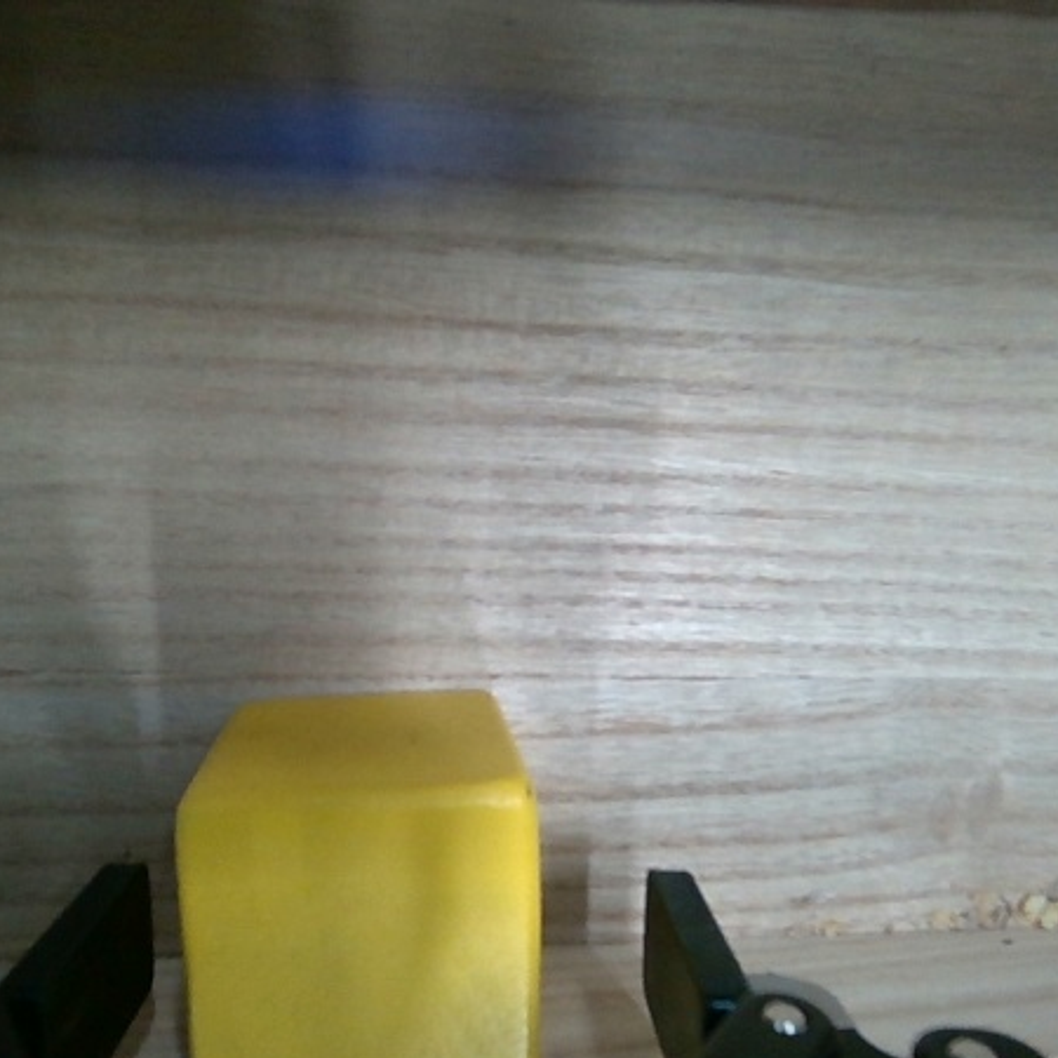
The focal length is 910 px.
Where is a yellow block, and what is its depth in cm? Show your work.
Location: (358, 833)
Opposite edges: (181, 918), (540, 893)
Size in the image = √((540 − 181)² + (918 − 893)²) = 360 px
Physical size ≈ 4.8 cm
Depth = focal length × physical size / size in the image = 910 × 4.8 / 360 = 12.1 cm
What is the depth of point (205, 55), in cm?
15.3
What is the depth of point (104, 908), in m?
0.134
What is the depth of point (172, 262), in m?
0.157
